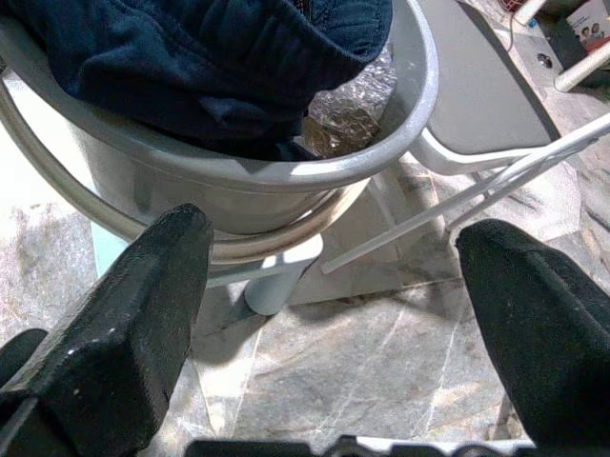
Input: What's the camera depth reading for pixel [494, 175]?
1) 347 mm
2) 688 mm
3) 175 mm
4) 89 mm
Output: 2
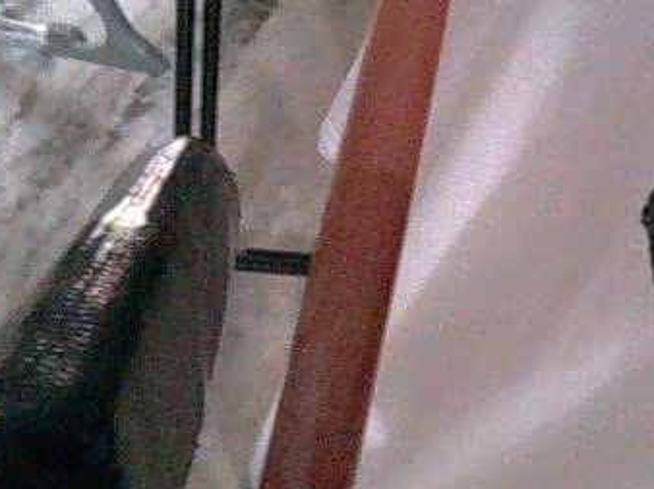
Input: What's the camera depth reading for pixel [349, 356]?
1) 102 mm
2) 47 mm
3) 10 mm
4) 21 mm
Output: 1
